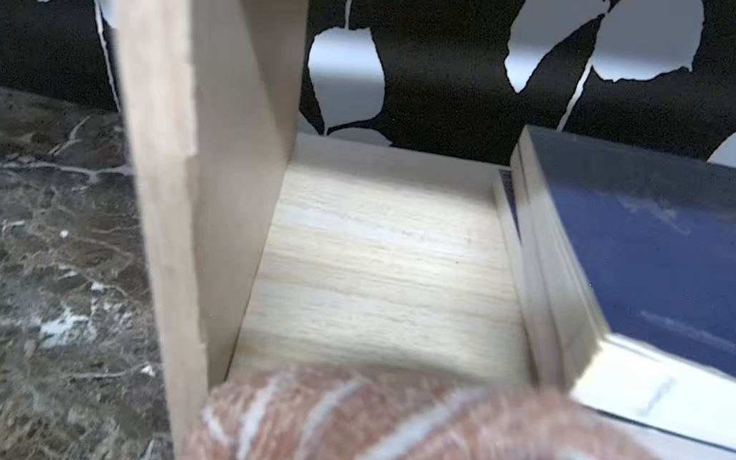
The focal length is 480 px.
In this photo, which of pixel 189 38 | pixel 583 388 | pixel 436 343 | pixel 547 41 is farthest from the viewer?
pixel 547 41

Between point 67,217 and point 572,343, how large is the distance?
0.336 m

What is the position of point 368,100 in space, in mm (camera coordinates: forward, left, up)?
(453, 3, 112)

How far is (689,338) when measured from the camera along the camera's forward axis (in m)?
0.128

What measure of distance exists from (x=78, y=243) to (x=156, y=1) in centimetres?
30.6

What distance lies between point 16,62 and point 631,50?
22.32 inches

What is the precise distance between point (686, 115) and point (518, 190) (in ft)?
0.965

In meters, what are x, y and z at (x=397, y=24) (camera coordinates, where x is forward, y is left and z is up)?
(0.414, -0.021, 0.162)

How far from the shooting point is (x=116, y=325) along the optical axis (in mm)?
272

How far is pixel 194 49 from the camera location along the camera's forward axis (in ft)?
0.225

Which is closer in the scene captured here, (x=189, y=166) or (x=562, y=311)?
(x=189, y=166)

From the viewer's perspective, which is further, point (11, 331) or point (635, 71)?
point (635, 71)

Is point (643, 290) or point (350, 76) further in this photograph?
point (350, 76)

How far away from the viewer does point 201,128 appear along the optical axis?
0.077 meters

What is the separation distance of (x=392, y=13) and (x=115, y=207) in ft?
0.884

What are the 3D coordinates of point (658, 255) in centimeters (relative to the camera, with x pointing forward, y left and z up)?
(15.7, -8.3, -0.7)

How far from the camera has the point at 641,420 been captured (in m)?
0.130

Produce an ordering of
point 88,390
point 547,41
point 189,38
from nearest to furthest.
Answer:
point 189,38 → point 88,390 → point 547,41

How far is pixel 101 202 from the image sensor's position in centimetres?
34.5

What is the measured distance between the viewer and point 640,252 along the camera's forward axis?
0.512 feet

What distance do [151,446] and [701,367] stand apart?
222 millimetres

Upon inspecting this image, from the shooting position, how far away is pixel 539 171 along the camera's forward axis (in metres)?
0.193

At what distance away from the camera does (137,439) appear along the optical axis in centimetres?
22.8
